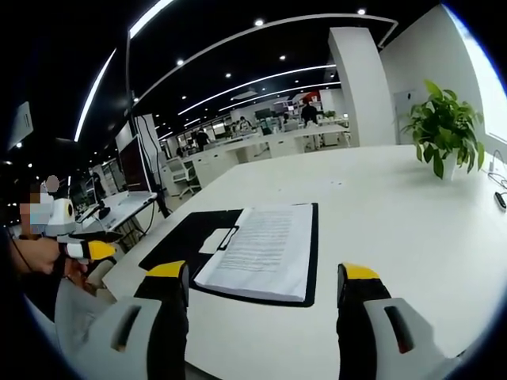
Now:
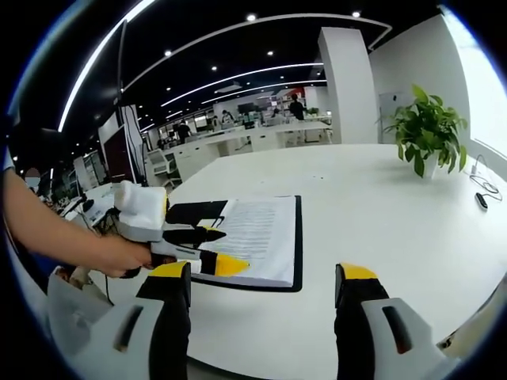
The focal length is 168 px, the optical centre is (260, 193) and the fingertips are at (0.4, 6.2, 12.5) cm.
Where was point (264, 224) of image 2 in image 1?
[279, 234]
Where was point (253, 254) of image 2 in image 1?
[266, 266]
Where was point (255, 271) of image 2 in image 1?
[267, 284]
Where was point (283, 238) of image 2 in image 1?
[298, 250]
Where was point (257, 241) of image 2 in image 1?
[271, 253]
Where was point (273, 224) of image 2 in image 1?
[288, 234]
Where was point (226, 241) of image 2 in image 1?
[239, 253]
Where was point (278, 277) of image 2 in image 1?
[290, 291]
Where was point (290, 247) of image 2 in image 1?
[304, 259]
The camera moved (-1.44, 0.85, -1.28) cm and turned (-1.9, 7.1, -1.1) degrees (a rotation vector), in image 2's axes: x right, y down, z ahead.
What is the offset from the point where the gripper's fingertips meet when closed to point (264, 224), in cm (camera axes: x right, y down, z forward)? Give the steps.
Match in image 1: (279, 234)
Lens distortion: small
With the camera's turn undone = (279, 234) rotated by (1.9, -7.1, 1.1) degrees = (257, 228)
Shift in x = 257 - 264 = -7 px, too small to triangulate
Estimated depth ~ 39.3 cm
Right of the camera ~ 1.1 cm
Down from the camera ~ 7.3 cm
From the fingertips = (right, down, depth) - fingertips = (1.1, 7.3, 39.3) - (0.4, 6.2, 12.5) = (0.7, 1.1, 26.8) cm
Would the fingertips close on that exact spot? no
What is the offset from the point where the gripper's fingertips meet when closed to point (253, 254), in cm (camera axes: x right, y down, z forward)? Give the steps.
Match in image 1: (266, 266)
Lens distortion: small
With the camera's turn undone = (266, 266) rotated by (1.9, -7.1, 1.1) degrees = (244, 260)
Shift in x = 244 - 253 = -9 px, too small to triangulate
Estimated depth ~ 31.0 cm
Right of the camera ~ -1.2 cm
Down from the camera ~ 11.8 cm
From the fingertips = (right, down, depth) - fingertips = (-1.2, 11.8, 31.0) - (0.4, 6.2, 12.5) = (-1.6, 5.6, 18.5) cm
Would the fingertips close on that exact spot? no
